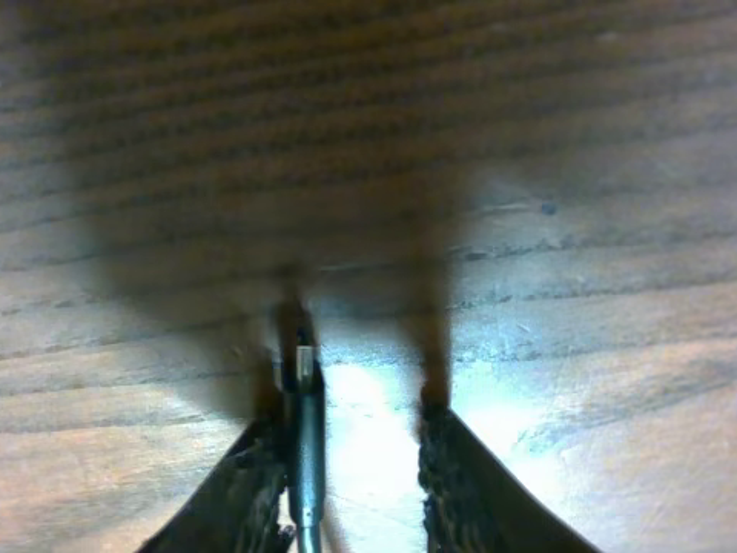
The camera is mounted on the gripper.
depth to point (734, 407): 9.6 cm
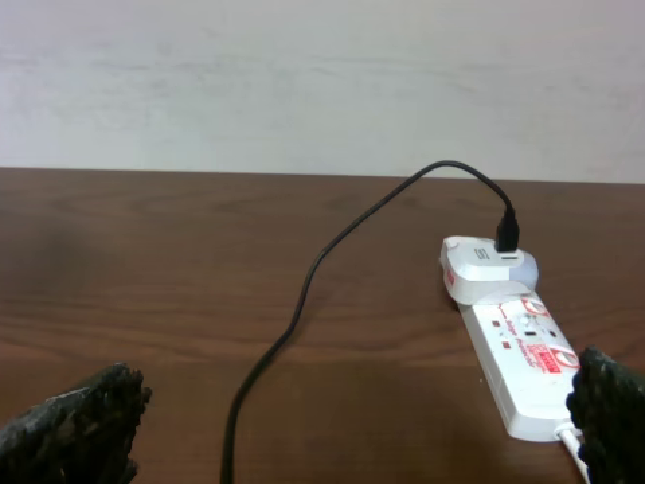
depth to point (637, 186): 61.4 cm
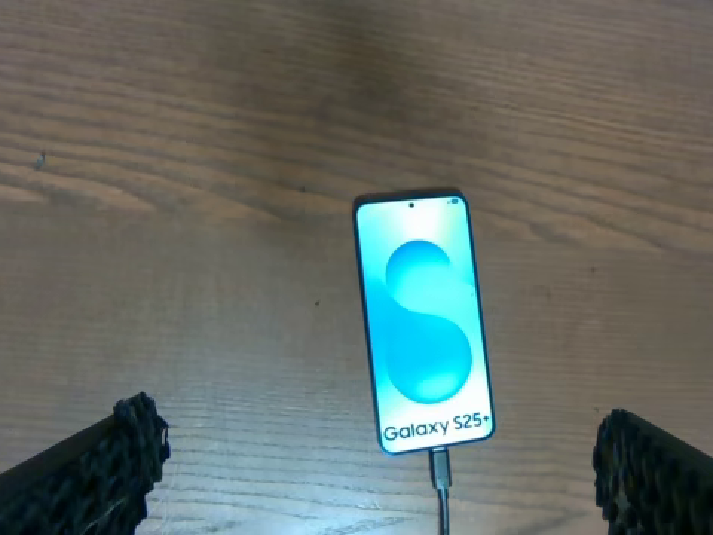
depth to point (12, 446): 27.7 cm
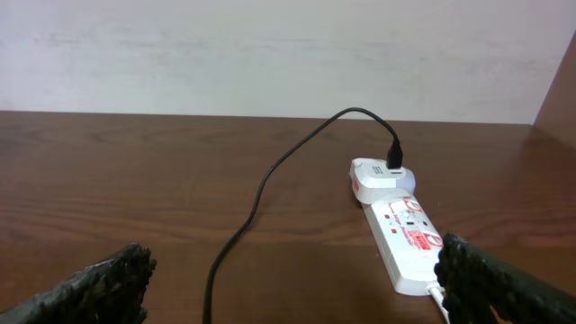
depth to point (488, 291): 7.2 cm
